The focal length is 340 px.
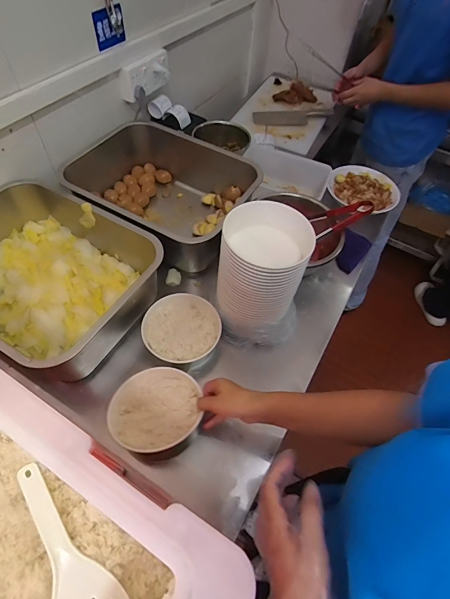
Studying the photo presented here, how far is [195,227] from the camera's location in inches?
36.81

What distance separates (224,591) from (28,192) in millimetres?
843

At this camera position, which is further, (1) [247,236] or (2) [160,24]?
(2) [160,24]

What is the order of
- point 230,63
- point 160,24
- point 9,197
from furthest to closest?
point 230,63 > point 160,24 > point 9,197

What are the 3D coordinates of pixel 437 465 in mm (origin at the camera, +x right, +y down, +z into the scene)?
(169, 132, 268)

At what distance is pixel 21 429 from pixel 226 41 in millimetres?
1726

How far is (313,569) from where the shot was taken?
0.951ft

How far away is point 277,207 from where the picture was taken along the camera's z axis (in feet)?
2.068

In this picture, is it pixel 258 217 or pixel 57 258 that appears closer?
pixel 258 217

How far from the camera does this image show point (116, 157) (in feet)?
3.124

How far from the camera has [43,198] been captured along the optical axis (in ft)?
2.600

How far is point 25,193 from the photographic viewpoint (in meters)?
0.783

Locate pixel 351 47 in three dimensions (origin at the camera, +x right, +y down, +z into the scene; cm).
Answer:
(56.8, -113.5, 151.3)

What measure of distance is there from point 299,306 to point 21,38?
807mm

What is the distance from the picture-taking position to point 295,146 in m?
1.280

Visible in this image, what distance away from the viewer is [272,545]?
1.055ft

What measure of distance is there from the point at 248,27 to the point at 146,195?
978mm

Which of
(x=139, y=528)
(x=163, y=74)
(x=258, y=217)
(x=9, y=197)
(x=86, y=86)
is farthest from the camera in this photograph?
(x=163, y=74)

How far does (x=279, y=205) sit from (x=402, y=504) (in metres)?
0.494

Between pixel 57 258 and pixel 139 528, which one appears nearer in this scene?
pixel 139 528

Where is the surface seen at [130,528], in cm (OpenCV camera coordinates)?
(-8.3, 20.1, 29.5)

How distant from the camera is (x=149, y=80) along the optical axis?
965 mm

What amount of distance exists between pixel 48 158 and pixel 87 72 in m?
0.238
